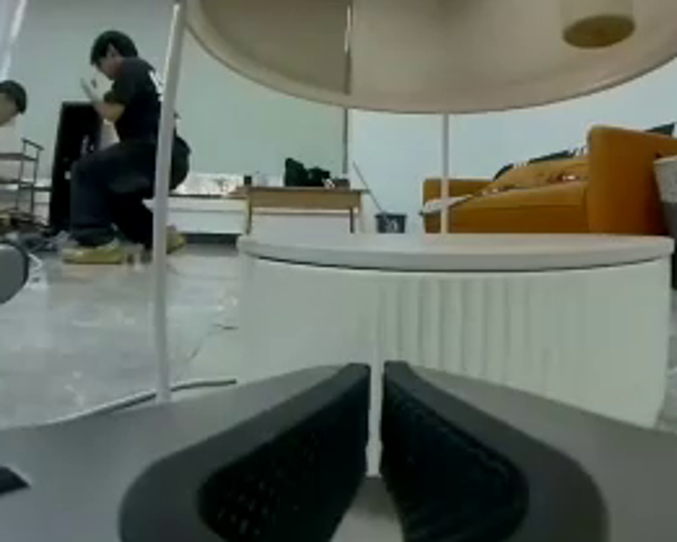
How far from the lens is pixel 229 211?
127.97 inches

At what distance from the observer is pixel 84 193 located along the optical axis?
5.630 ft

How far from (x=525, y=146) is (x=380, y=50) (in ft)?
7.728

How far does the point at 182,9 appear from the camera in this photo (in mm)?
312

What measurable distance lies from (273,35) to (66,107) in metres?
3.083

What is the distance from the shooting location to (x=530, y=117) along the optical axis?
7.478 feet

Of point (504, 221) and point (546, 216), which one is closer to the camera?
point (546, 216)

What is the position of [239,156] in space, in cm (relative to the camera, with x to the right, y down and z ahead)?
(-89.6, -99.0, 338.0)

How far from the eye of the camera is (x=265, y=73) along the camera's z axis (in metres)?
0.480

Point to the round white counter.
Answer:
(447,294)

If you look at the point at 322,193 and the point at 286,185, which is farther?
the point at 286,185

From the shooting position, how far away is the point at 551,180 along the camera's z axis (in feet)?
5.344

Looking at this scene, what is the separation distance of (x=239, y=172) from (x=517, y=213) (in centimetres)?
255.3

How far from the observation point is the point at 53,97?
10.040 ft

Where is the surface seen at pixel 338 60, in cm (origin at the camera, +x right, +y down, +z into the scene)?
(-0.4, -26.7, 45.6)

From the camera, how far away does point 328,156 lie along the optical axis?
346.1 cm

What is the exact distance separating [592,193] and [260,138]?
113.92 inches

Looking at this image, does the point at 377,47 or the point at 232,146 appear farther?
the point at 232,146
